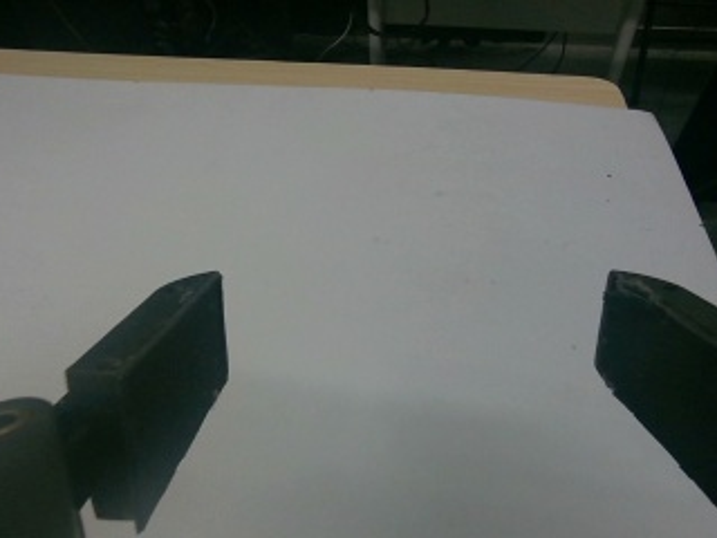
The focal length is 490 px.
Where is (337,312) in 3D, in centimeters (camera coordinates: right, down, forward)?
(-0.9, 2.0, 22.1)

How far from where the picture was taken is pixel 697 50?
175.4 centimetres

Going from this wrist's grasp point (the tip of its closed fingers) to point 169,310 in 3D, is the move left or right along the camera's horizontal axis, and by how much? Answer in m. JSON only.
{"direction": "left", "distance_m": 0.041}

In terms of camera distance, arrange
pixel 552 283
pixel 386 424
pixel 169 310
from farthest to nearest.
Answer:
pixel 552 283, pixel 386 424, pixel 169 310

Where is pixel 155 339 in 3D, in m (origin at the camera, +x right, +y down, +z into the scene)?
(-0.029, 0.010, 0.071)

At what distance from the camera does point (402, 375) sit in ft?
0.646

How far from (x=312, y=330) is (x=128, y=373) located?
5.95 inches

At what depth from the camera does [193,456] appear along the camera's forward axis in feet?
0.585

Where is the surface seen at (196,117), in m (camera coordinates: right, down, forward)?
(-0.118, -0.110, 0.355)

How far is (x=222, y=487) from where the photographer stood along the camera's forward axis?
0.170 metres

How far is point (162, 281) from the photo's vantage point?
9.49 inches

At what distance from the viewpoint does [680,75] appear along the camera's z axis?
1.716m

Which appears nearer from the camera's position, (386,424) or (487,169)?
(386,424)

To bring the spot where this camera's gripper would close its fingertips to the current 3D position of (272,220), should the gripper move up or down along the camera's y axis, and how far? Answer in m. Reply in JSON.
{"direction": "up", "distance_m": 0.033}

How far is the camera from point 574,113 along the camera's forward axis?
332mm

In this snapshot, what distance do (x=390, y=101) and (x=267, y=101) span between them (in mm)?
92

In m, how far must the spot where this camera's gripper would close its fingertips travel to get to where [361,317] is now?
0.108

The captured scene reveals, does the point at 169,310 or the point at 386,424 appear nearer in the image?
the point at 169,310

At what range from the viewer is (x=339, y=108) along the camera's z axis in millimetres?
351

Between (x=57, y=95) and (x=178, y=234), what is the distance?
23.2cm

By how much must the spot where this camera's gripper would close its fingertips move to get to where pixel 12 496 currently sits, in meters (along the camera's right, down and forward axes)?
(-0.045, 0.016, -0.063)

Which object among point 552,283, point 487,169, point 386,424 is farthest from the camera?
point 487,169

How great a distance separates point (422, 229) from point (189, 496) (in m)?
0.162

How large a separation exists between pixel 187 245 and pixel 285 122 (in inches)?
5.10

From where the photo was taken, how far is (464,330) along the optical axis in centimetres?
21.0

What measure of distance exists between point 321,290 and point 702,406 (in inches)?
6.79

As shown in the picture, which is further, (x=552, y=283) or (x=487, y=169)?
(x=487, y=169)
